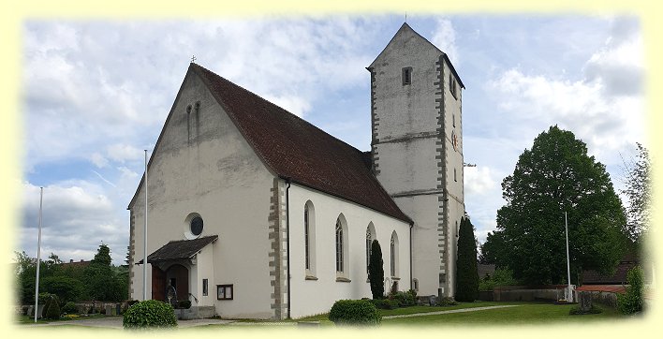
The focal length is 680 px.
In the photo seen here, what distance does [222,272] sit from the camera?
103 feet

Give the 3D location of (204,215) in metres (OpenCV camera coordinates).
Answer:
(-6.11, 2.23, 32.66)

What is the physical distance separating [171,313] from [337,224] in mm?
14919

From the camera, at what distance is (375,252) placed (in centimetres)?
3872

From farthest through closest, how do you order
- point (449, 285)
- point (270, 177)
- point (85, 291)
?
point (85, 291), point (449, 285), point (270, 177)

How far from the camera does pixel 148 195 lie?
35.1 meters

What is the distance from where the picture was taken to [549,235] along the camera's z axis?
48.9 m

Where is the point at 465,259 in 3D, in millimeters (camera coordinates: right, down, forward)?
(9306, 6258, 47000)

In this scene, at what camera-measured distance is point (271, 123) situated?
3688cm

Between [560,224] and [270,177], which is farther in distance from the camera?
[560,224]

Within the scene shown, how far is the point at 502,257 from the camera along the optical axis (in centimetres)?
5203

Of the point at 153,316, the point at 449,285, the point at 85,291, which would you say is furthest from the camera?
the point at 85,291

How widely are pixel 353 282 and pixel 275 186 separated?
9.61 metres

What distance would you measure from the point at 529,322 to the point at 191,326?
13.0 meters

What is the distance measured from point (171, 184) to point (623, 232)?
24005mm

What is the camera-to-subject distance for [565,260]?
161ft

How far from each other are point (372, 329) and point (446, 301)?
21.1 meters

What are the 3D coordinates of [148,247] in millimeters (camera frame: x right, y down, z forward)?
(-9265, 3957, 34344)

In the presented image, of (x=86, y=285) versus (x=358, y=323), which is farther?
(x=86, y=285)

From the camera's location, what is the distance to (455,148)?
5056cm

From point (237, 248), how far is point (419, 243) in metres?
18.9

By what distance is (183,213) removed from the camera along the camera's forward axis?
3338cm

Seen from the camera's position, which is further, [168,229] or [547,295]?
[547,295]
